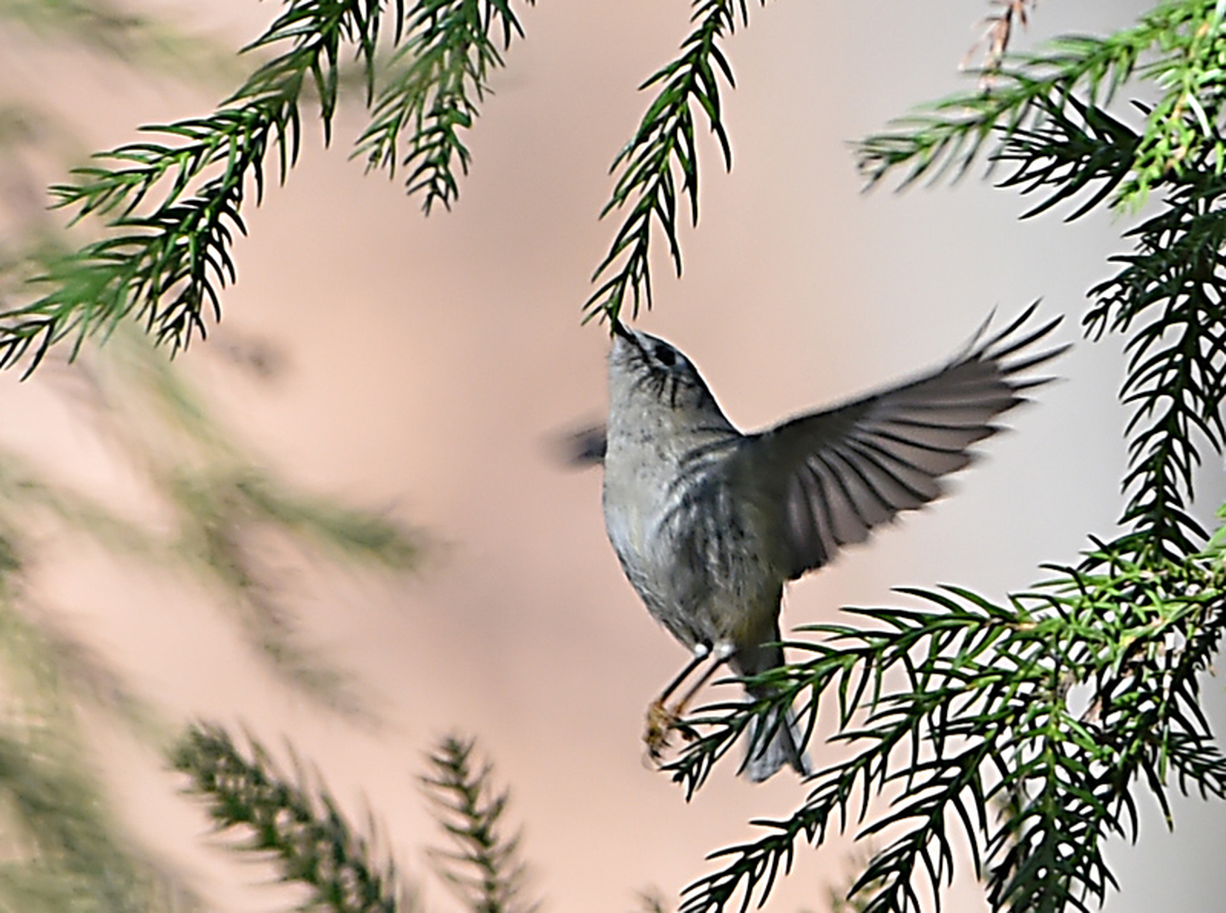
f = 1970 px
<question>Which is at a greater distance from the camera, the point at (209,769) or the point at (765,569)?</question>
<answer>the point at (765,569)</answer>
<question>Next: the hovering bird near (771,494) or the point at (173,261), which is closer to the camera?</question>
<answer>the point at (173,261)</answer>
<question>Distance of the point at (199,225) from the lens? A rough figure will do. Say it as you would aloud.</question>
<answer>two hundred seventy-five millimetres</answer>
<question>Measure the straight-line distance from the point at (199,225) to the hovering bird near (771,494). A rough figure will do. Say it as you would aloud.</question>
<answer>one hundred fifty-three millimetres</answer>
<question>Give the 3D distance separating the point at (765,569) and the point at (173,261). A rough figure will do. Say it as you would aloud.</question>
<answer>one hundred seventy millimetres</answer>
